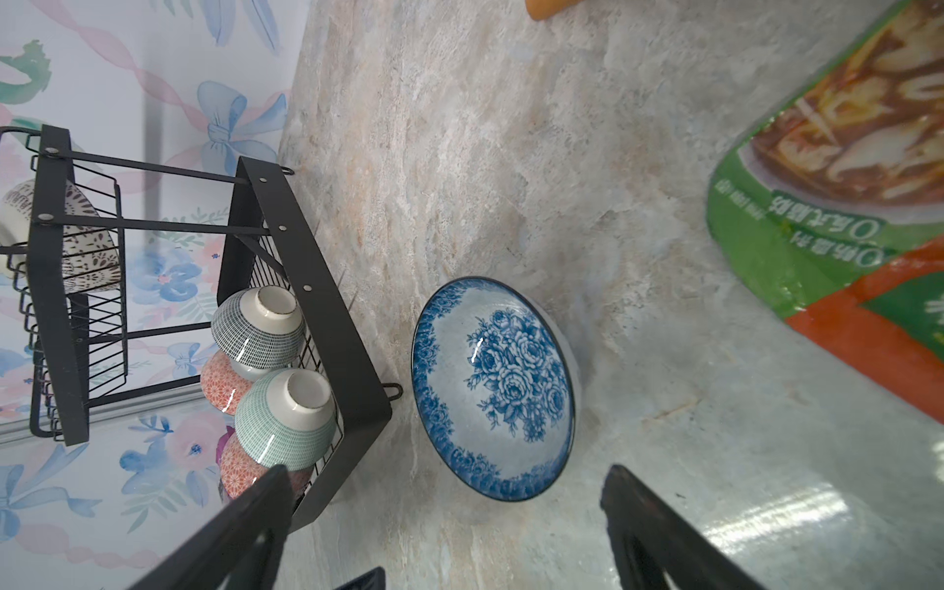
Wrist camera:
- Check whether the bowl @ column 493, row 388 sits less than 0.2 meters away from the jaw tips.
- Yes
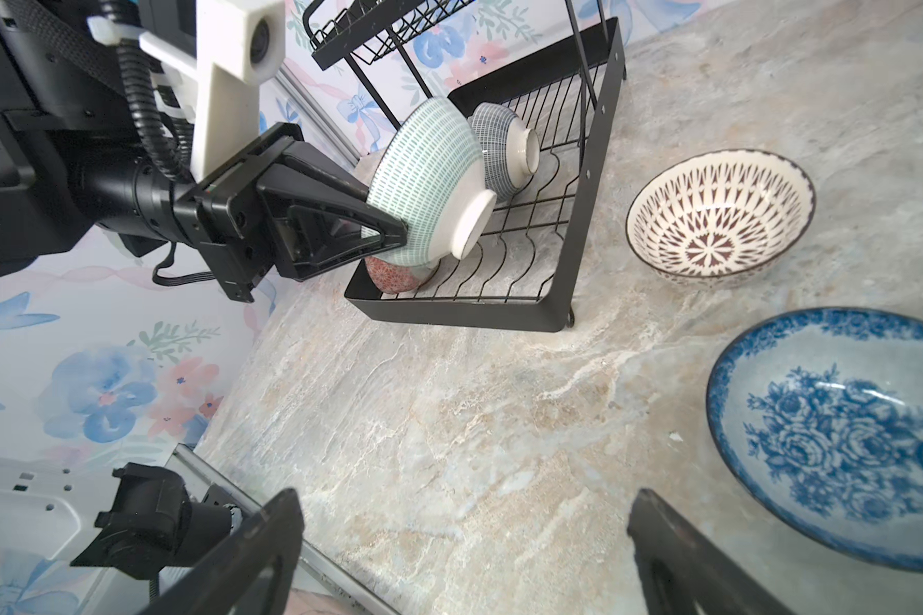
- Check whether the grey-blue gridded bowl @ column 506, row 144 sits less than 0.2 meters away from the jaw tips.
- No
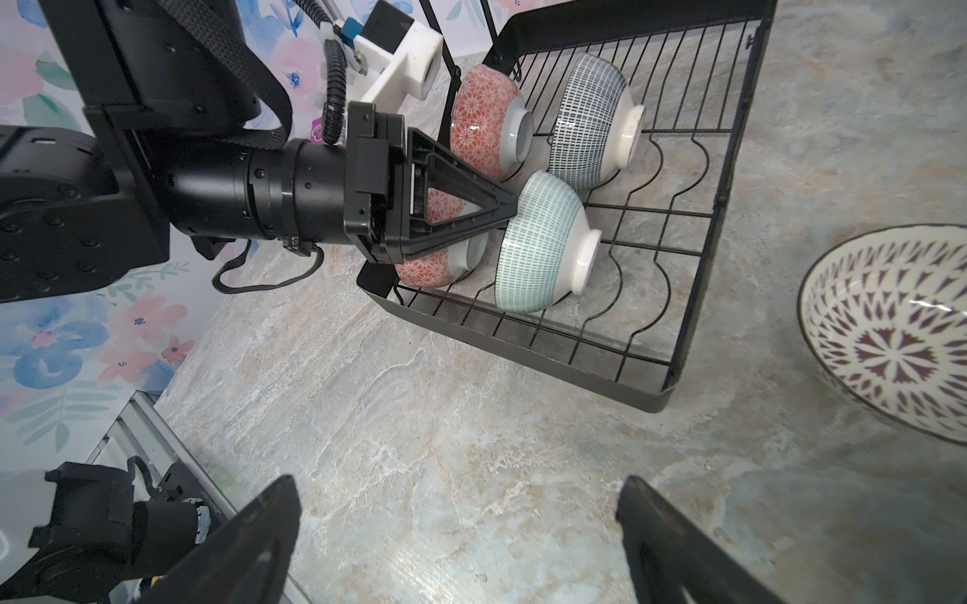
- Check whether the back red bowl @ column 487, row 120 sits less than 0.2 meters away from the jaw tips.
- No
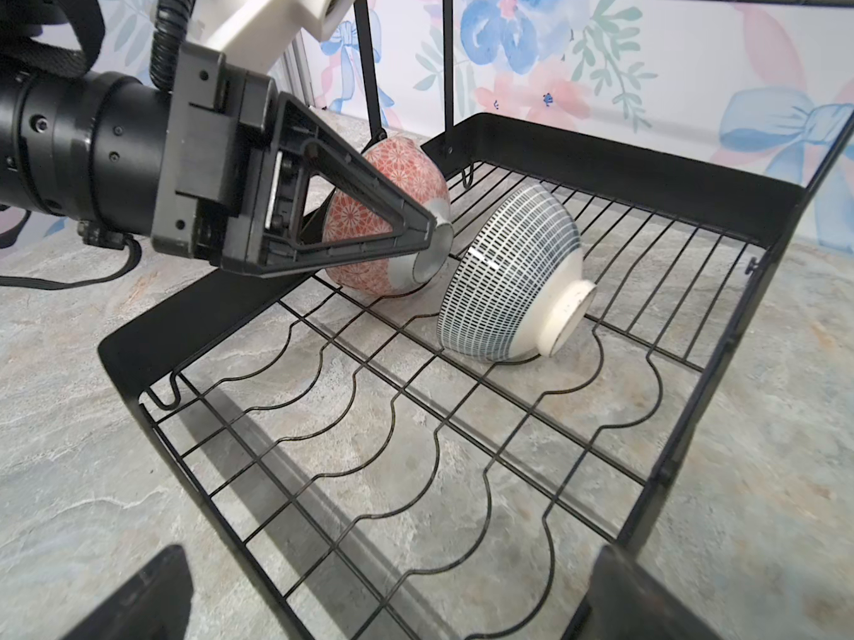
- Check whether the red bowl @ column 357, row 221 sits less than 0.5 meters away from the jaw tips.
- Yes
